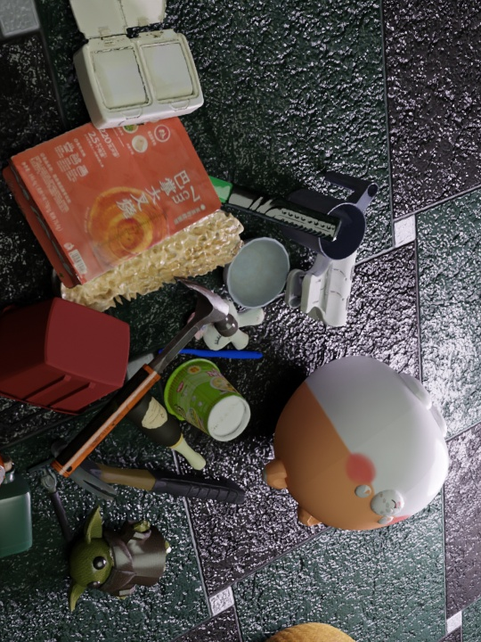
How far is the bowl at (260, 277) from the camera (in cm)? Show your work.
Edges: (256, 237), (256, 308)
Actual size parallel to the image plane ~ 10.1 cm
Size in the image = 308 - 237 = 71 px
Focal length ~ 820 px
Depth = focal length * actual size / size in the image = 820 * 10.1 / 71 = 116.6 cm
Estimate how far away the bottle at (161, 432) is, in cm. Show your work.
Edges: (136, 404), (204, 468)
Actual size parallel to the image plane ~ 13.5 cm
Size in the image = sqrt((204 - 136)**2 + (468 - 404)**2) = 93 px
Depth = focal length * actual size / size in the image = 820 * 13.5 / 93 = 119.0 cm
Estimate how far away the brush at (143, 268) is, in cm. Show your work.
Edges: (78, 304), (242, 226)
Actual size parallel to the image plane ~ 23.8 cm
Size in the image = sqrt((242 - 78)**2 + (304 - 226)**2) = 182 px
Depth = focal length * actual size / size in the image = 820 * 23.8 / 182 = 107.2 cm
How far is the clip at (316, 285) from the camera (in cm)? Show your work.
Edges: (325, 256), (325, 325)
Actual size parallel to the image plane ~ 10.3 cm
Size in the image = 325 - 256 = 69 px
Depth = focal length * actual size / size in the image = 820 * 10.3 / 69 = 122.4 cm
